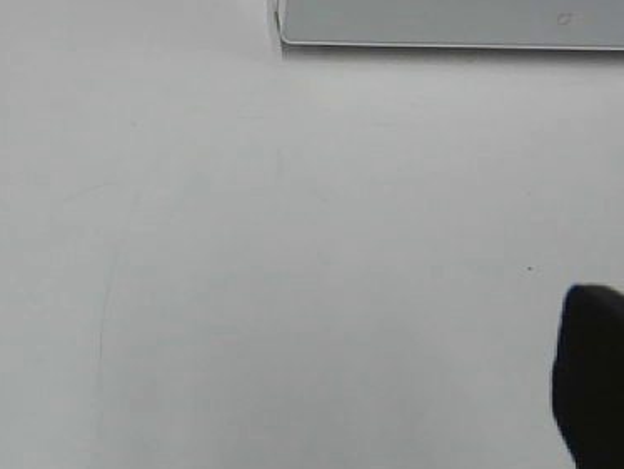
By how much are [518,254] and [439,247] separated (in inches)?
1.62

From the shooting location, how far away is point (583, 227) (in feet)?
1.53

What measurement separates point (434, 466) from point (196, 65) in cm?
28.4

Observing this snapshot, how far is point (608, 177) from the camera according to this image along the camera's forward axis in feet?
1.62

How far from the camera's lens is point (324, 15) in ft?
1.65

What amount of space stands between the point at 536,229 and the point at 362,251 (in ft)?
0.32

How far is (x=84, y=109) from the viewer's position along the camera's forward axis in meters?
0.49

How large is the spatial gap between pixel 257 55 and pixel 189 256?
167 millimetres

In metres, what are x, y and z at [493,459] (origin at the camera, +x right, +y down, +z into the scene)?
(0.078, 0.098, 0.382)

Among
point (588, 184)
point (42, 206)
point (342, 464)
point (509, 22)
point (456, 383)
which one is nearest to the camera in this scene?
point (342, 464)

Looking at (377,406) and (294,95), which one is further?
(294,95)

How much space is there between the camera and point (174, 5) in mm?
557

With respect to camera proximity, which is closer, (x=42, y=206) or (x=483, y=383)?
(x=483, y=383)

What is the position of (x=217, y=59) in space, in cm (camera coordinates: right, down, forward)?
(-6.1, -11.4, 52.7)

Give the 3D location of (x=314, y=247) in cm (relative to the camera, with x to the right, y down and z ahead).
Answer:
(0.1, 0.7, 44.1)

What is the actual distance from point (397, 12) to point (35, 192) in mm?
244

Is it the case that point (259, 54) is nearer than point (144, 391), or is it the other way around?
point (144, 391)

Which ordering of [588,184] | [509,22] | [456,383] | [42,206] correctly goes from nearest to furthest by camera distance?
[456,383], [42,206], [588,184], [509,22]

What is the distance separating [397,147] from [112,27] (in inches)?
8.22

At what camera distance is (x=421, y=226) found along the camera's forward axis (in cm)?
45.8

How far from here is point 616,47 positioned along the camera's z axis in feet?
1.80

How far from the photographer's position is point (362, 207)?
0.46m

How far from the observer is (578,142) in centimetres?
50.8
